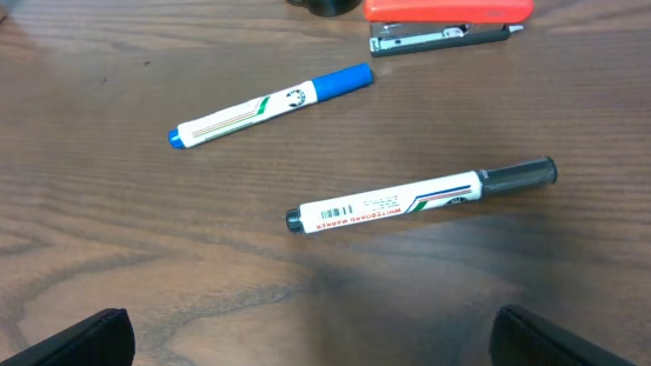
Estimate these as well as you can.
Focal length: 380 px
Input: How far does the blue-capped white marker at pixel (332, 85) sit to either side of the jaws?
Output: right: 0.015 m
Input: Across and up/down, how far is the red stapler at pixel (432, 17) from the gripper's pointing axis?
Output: right: 0.078 m, up: 0.074 m
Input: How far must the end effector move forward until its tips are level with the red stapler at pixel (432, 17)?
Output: roughly 0.196 m
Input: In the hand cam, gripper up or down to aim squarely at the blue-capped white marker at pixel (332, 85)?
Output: up
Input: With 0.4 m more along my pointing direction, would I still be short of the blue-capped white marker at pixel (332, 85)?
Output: nope
